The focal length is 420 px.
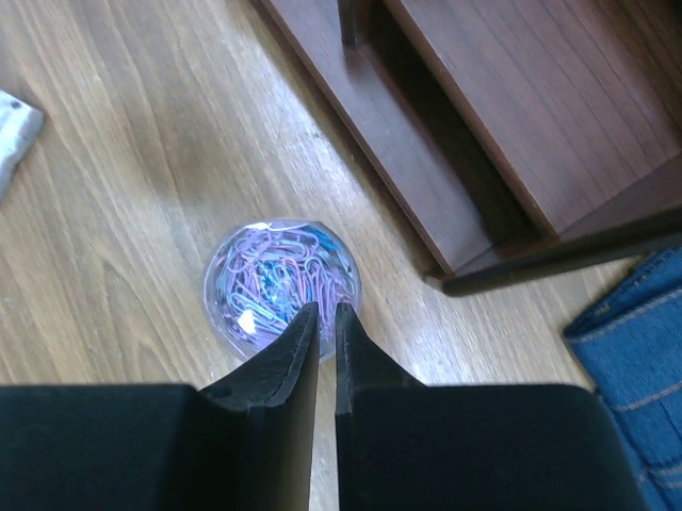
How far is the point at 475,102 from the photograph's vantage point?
120mm

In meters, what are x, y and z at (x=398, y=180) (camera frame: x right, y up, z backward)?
(0.021, 0.030, -0.162)

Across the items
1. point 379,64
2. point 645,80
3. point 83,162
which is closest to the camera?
point 645,80

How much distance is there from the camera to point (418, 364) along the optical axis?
0.208m

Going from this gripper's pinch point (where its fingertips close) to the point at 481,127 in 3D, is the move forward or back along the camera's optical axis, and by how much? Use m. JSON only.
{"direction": "back", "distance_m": 0.028}

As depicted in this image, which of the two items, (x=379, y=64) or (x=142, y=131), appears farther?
(x=142, y=131)

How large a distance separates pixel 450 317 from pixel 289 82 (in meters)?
0.141

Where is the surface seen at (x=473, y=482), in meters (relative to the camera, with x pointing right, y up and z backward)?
(0.009, -0.016, -0.030)

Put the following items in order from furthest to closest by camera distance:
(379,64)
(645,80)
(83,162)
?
1. (83,162)
2. (379,64)
3. (645,80)

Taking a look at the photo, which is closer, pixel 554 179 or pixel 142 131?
pixel 554 179

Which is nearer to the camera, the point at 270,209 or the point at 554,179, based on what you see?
the point at 554,179

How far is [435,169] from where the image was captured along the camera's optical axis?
0.530 ft

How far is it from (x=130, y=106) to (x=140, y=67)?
2.0 cm

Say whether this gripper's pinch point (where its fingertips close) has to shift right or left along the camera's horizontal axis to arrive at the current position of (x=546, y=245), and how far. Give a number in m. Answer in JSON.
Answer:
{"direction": "right", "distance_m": 0.065}

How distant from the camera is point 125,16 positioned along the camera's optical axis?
0.205 m

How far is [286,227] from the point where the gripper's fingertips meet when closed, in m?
0.047

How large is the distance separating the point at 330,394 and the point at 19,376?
15.6 cm

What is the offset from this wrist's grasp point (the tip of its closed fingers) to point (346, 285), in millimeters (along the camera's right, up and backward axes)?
(7, 8, -25)

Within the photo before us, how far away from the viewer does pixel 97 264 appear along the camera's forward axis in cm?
20.6

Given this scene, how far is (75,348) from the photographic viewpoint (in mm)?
207

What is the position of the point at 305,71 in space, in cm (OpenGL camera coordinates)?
(-1.9, 9.2, -20.6)

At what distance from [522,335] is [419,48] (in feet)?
0.486

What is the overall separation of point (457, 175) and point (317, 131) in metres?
0.079

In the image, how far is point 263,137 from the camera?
20.6cm

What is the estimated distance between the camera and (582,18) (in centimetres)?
11.7

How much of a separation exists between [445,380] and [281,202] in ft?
0.394

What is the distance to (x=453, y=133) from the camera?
0.161 metres
